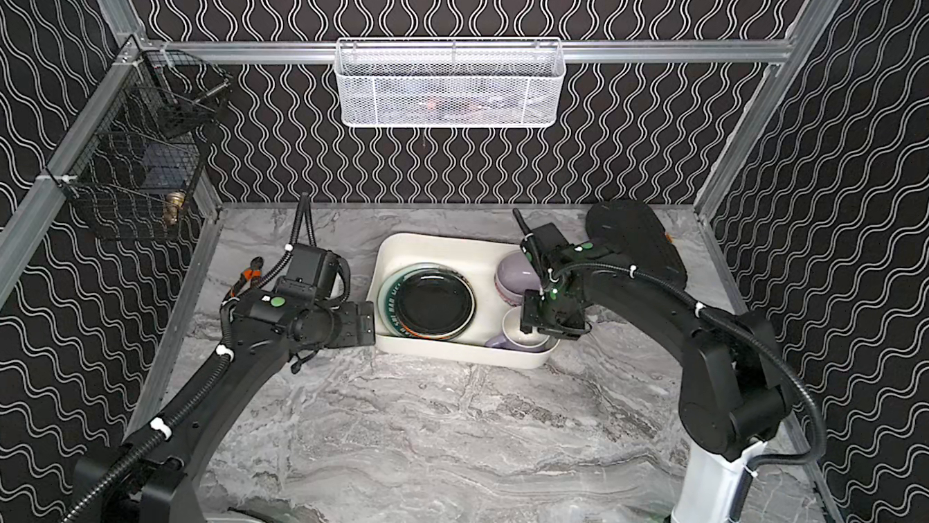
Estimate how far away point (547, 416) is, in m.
0.912
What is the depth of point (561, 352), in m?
0.987
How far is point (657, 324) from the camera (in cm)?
57.2
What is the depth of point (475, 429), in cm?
89.9
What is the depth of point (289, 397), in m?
0.931
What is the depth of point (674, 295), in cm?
57.5
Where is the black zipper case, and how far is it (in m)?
(644, 226), 1.110 m
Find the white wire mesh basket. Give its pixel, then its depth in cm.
(513, 88), 96.3 cm
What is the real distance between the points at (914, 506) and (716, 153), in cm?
72.1
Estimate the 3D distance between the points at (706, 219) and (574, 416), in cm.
66.9
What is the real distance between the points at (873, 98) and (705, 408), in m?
0.618
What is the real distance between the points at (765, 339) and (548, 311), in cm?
32.4
